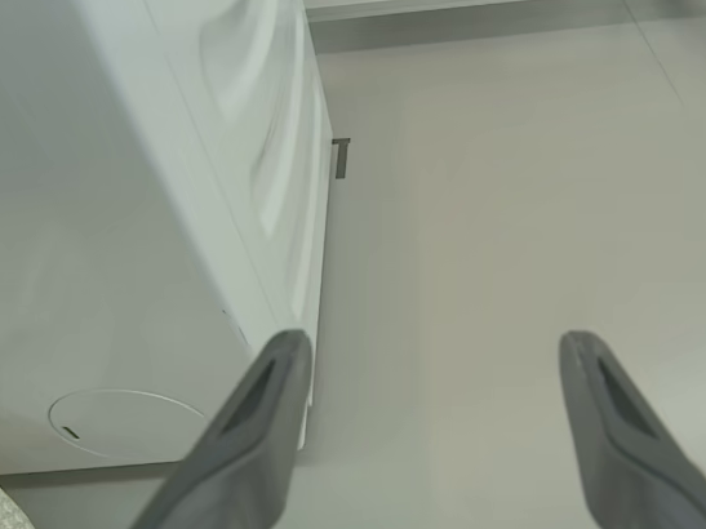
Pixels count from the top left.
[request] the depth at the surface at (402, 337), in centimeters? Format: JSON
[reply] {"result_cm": 61.7}
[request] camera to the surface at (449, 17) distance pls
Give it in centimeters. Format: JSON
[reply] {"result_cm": 114.4}
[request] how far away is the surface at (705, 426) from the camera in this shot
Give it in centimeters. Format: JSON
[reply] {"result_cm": 48.6}
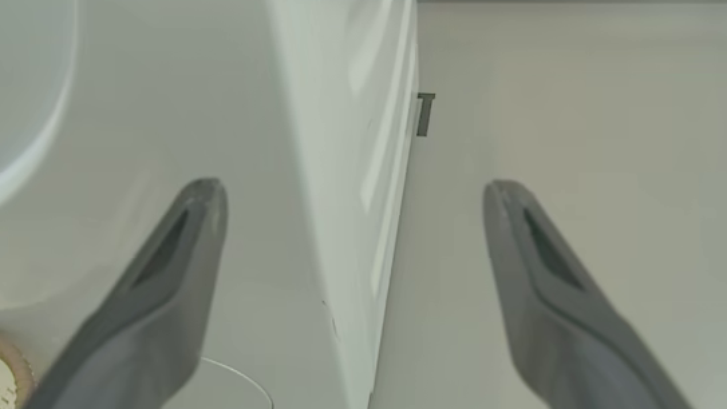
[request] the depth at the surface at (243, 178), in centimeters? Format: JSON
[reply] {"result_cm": 29.4}
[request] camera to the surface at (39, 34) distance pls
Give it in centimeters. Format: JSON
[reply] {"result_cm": 26.9}
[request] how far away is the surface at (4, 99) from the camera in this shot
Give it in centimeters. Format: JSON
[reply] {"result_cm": 30.2}
